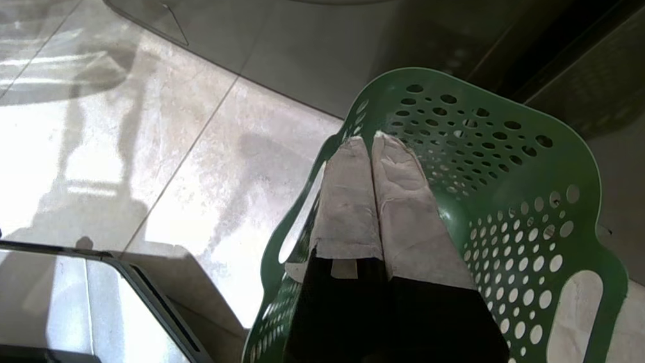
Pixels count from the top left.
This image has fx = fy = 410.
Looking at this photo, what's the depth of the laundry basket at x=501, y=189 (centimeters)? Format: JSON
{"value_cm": 58.2}
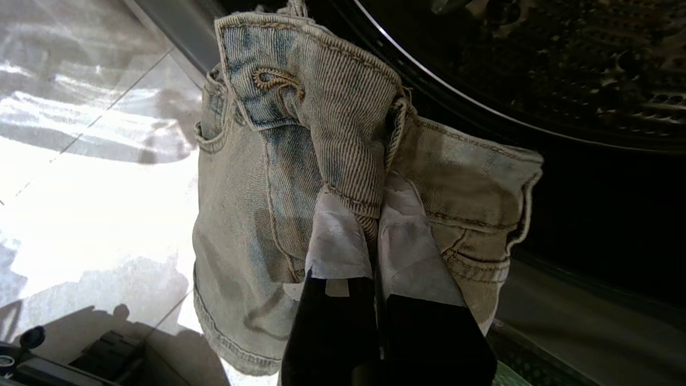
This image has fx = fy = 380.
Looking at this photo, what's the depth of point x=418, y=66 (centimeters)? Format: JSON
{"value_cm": 32.9}
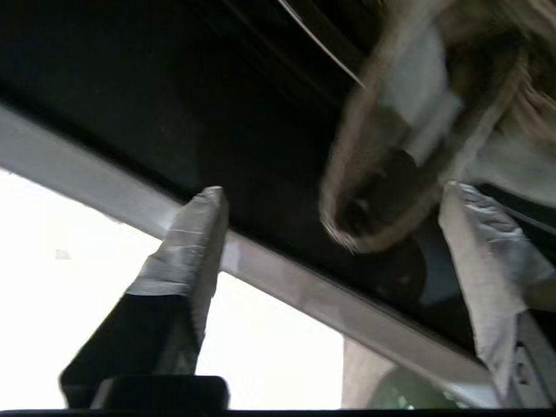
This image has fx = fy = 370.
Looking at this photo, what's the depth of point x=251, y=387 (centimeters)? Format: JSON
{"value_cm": 55.3}
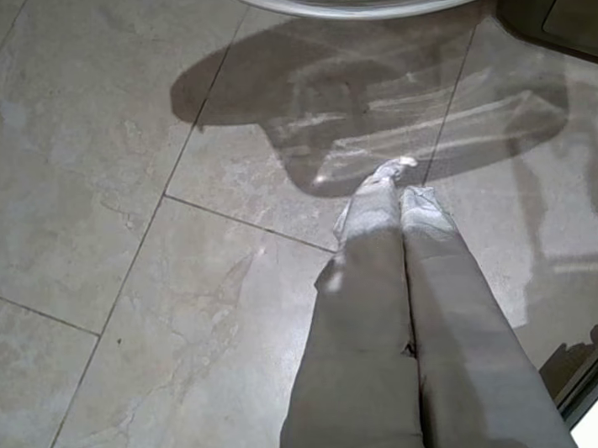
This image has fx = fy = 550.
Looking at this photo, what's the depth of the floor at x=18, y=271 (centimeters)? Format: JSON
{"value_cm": 77.7}
